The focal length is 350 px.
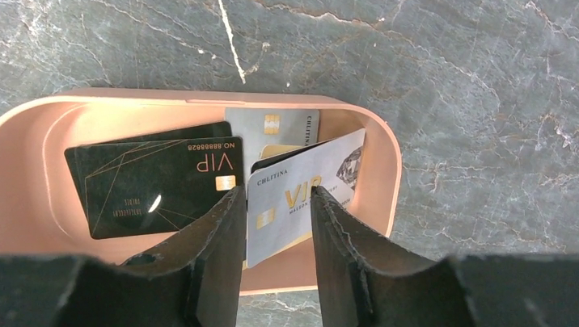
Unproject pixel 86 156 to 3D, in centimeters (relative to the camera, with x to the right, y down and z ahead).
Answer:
(-10.4, -0.4, 17.6)

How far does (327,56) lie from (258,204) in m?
0.097

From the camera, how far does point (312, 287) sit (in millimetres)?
193

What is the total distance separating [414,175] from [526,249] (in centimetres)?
13.3

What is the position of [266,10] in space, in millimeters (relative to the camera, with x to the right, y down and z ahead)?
(-12, -81, 182)

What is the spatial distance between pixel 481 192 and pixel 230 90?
0.195m

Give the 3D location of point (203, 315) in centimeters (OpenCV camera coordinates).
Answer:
(-1.7, 3.0, 7.0)

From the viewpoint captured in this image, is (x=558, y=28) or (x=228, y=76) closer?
(x=228, y=76)

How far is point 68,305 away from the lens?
32 millimetres

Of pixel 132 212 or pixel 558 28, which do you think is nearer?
pixel 132 212

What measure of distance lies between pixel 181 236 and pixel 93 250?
0.446ft

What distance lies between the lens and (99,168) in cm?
17.9

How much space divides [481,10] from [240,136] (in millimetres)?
166

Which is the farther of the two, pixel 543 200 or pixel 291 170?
pixel 543 200

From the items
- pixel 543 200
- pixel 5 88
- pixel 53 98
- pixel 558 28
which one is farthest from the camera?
pixel 543 200

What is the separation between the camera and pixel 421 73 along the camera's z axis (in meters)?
0.216

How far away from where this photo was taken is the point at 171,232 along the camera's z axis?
199mm

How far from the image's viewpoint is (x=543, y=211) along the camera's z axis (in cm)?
27.9

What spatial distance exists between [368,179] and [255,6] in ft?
0.374

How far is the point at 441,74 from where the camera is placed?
219mm

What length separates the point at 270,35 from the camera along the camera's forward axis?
0.187m

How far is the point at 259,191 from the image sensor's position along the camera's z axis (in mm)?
153

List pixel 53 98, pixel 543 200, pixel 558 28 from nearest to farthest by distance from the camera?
1. pixel 53 98
2. pixel 558 28
3. pixel 543 200
